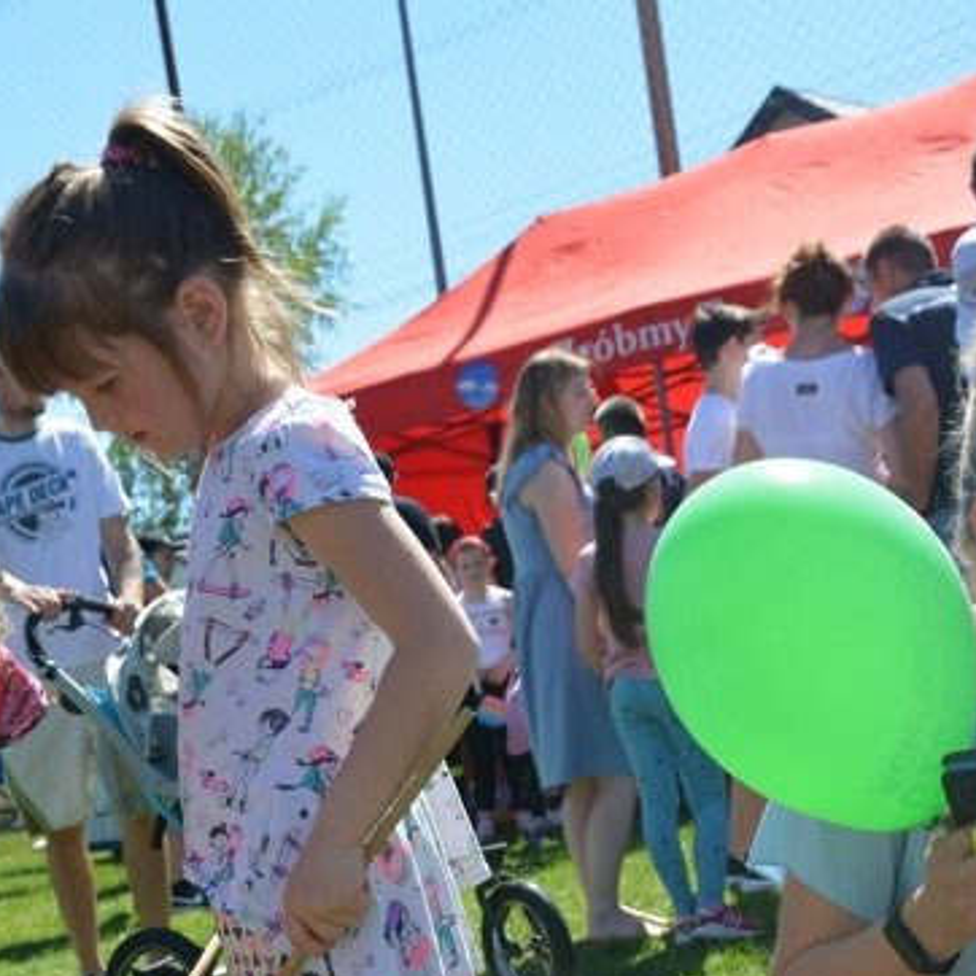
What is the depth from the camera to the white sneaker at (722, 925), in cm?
630.1
